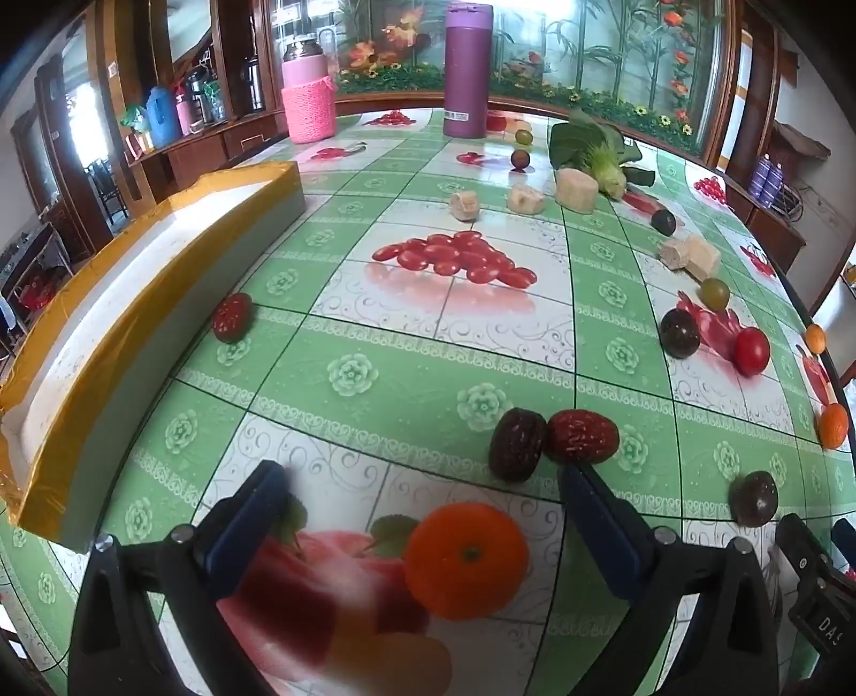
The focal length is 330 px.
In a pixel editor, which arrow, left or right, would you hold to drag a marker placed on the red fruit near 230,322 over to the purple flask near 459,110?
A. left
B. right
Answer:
B. right
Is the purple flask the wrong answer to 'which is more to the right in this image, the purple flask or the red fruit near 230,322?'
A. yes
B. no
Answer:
B. no
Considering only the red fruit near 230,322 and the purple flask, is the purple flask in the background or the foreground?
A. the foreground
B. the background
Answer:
B. the background
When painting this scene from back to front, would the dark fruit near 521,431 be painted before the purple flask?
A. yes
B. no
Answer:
B. no
